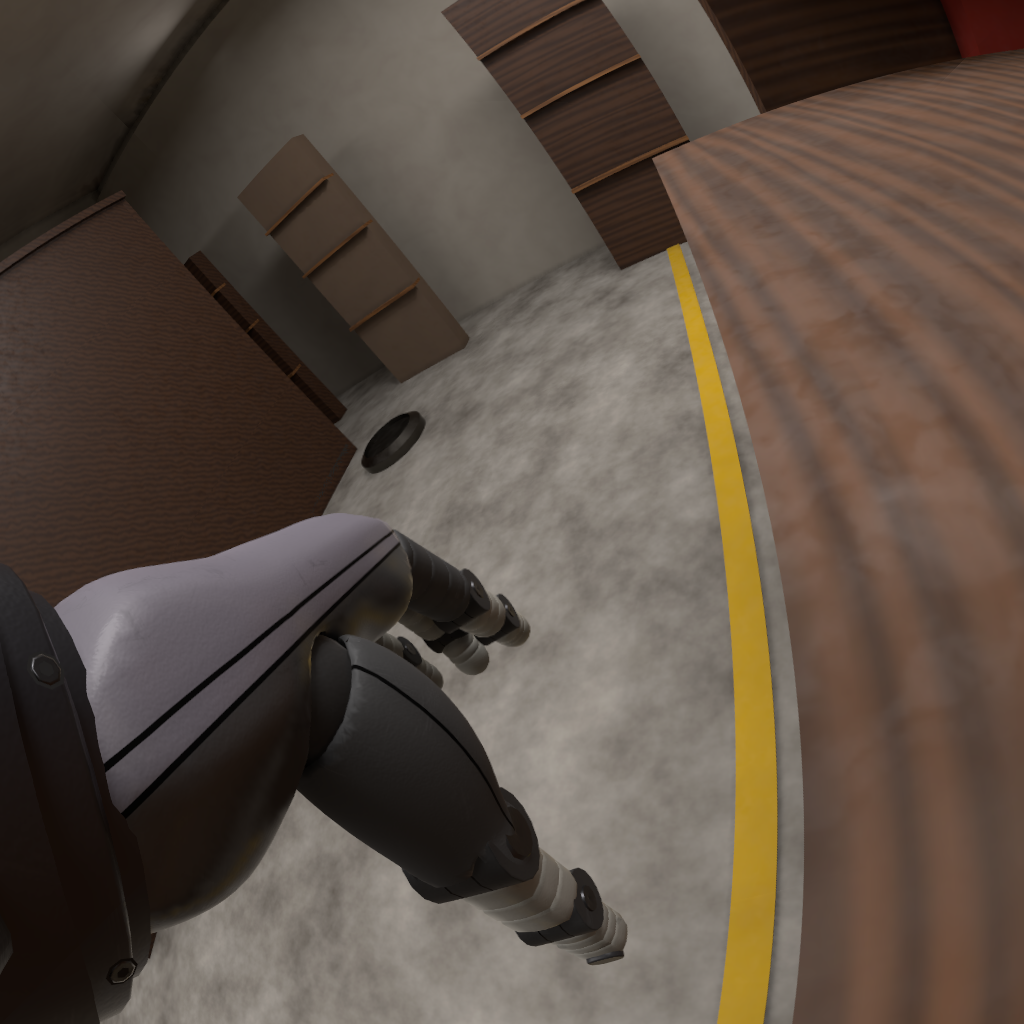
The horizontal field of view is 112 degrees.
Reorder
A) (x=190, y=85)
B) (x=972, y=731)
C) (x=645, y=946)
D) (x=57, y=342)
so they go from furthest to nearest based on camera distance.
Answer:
(x=190, y=85) → (x=57, y=342) → (x=645, y=946) → (x=972, y=731)

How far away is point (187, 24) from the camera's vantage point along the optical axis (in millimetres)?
2046

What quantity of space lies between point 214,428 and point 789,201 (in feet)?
8.899

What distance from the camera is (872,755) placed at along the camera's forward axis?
114 millimetres

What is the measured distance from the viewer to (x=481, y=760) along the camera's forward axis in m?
0.082

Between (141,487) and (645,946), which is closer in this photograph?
(645,946)

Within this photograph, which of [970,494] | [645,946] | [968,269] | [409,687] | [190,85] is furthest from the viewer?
[190,85]

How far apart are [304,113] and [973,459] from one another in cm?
410.0

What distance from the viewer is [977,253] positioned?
19.5cm

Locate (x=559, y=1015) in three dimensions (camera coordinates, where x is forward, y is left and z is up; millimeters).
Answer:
(663, -90, -957)

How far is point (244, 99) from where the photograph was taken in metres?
2.599

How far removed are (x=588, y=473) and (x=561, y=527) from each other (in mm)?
224

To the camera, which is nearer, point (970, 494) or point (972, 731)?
point (972, 731)

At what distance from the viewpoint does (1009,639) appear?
4.09 inches

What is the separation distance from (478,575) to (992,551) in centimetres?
161.1

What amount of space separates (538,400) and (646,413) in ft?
2.083

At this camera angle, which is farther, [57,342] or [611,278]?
[611,278]

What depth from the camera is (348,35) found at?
2.267 meters

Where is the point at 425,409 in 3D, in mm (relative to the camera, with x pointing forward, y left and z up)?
(2993, 506, 600)

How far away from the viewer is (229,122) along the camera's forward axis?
2.733 metres

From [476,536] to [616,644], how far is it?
0.773 metres

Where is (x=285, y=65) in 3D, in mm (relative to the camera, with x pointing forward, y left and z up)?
(2418, 1552, 3060)

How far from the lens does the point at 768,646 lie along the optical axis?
0.975 meters
